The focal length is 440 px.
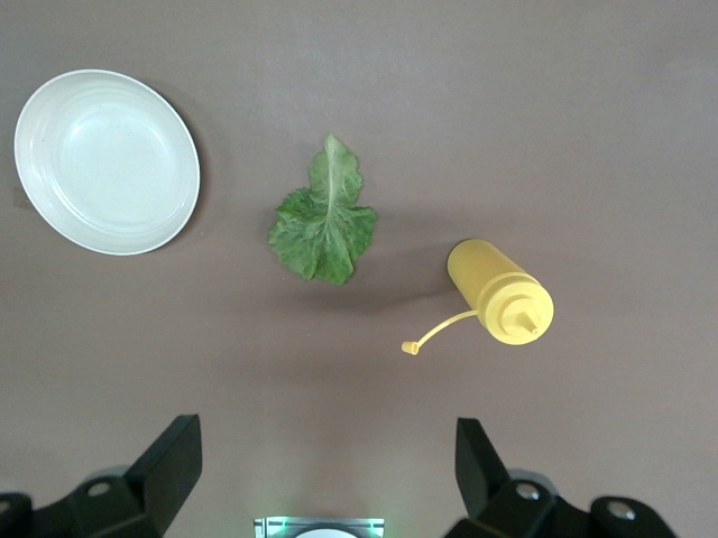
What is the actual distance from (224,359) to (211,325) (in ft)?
0.165

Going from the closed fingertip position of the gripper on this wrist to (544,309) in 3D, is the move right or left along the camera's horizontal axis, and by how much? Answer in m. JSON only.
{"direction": "right", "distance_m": 0.170}

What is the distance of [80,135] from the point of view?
48.1 centimetres

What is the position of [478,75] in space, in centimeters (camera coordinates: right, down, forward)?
(12.9, -21.6, 47.6)

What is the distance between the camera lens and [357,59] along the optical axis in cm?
46.9

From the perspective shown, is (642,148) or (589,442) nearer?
(642,148)

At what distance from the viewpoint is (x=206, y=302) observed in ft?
1.806

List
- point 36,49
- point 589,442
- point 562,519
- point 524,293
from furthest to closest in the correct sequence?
point 589,442 → point 36,49 → point 524,293 → point 562,519

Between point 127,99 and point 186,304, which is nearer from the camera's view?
point 127,99

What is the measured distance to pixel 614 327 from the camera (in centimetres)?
57.2

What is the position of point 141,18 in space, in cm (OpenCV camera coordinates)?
(-23.2, -26.7, 45.4)

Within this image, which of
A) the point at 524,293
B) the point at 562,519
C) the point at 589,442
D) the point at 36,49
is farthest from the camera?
the point at 589,442

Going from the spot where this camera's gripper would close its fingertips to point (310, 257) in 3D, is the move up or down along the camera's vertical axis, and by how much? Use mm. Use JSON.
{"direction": "up", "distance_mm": 76}

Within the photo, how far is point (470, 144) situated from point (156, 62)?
1.175ft

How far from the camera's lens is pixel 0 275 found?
534 mm

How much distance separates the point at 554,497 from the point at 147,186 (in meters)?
0.517

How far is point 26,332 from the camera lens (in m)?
0.557

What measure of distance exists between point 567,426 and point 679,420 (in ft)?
0.535

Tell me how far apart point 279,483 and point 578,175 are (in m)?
0.584

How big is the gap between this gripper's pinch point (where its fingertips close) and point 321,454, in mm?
504

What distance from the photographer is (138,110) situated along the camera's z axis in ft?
1.551

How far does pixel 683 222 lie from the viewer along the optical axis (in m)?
0.531

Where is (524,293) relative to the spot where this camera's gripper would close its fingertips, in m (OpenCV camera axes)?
(0.151, -0.040, 0.210)

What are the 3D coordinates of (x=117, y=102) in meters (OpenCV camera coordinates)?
(-0.267, -0.184, 0.469)

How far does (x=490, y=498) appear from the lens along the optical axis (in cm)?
11.1

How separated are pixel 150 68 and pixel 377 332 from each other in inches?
15.87

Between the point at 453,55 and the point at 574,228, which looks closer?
the point at 453,55
